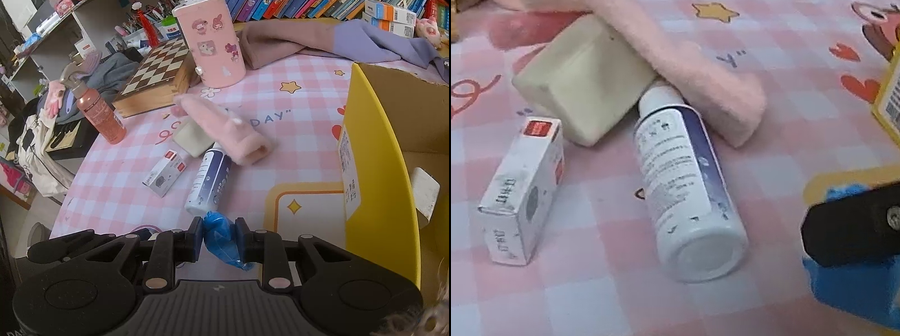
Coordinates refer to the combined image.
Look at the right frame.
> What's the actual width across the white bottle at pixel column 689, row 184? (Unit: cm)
3.2 centimetres
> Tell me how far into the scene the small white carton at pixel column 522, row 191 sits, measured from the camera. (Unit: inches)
7.2 inches
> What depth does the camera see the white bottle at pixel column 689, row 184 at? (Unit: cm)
18.9 centimetres
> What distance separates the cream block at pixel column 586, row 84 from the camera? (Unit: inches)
8.7 inches
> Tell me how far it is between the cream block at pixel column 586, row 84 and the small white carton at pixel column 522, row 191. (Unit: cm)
6.5 centimetres
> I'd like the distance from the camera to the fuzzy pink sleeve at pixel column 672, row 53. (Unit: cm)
21.2 centimetres
